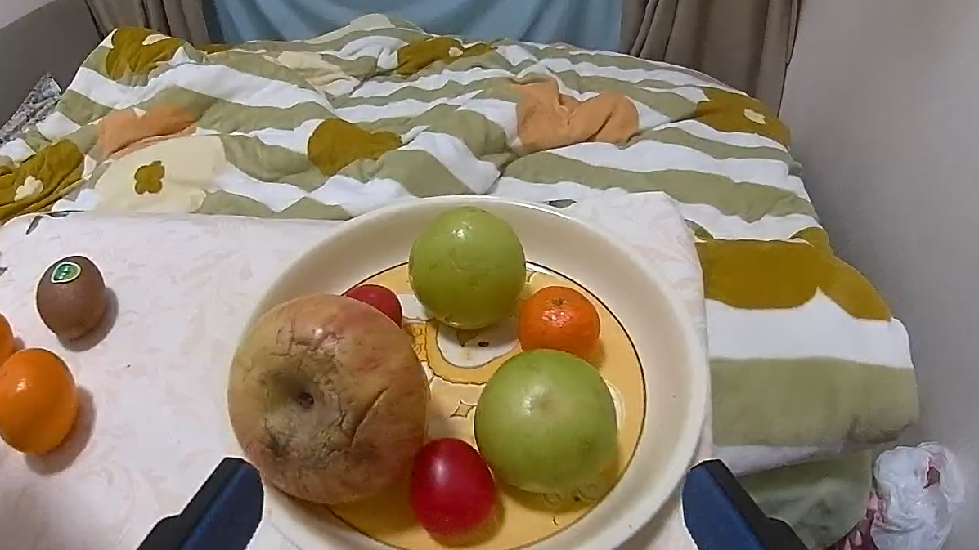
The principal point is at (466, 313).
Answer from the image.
Question: If the camera's axes are x right, y down, z forward, what are the coordinates of the small mandarin relative to the camera, in cm?
Answer: (3.7, -0.1, 20.7)

Question: Determine the vector, in cm, from the camera's origin to the green apple, with components along x right, y down, z forward.
Answer: (2.4, 2.6, 15.8)

